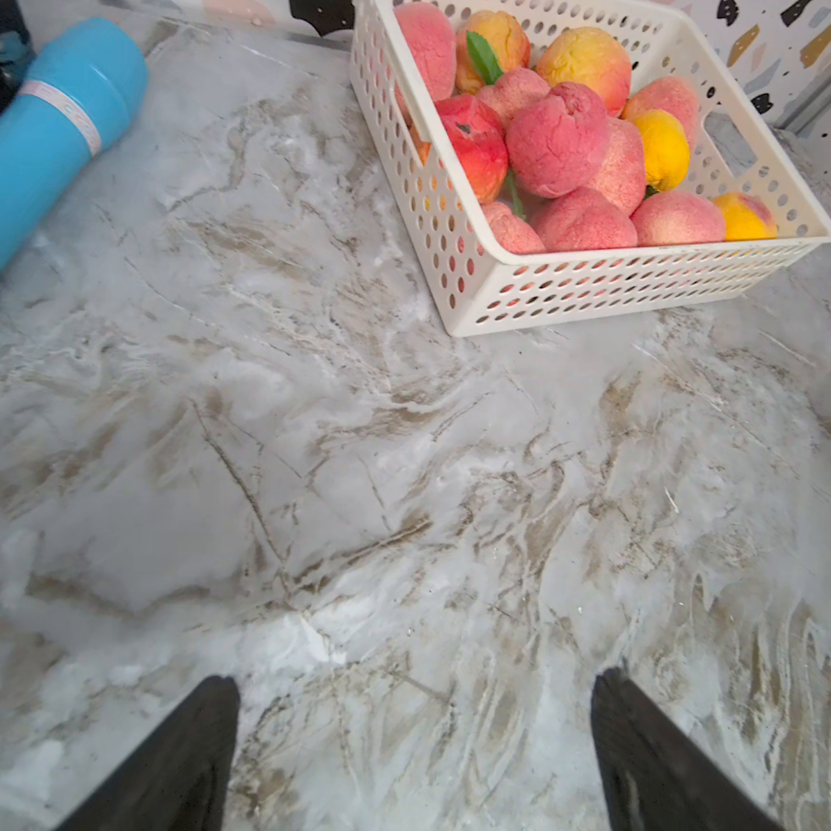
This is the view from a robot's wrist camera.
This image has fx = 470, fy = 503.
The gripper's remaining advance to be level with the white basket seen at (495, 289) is 206 millimetres.
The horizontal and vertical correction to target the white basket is 44 millimetres to the right and 35 millimetres up.
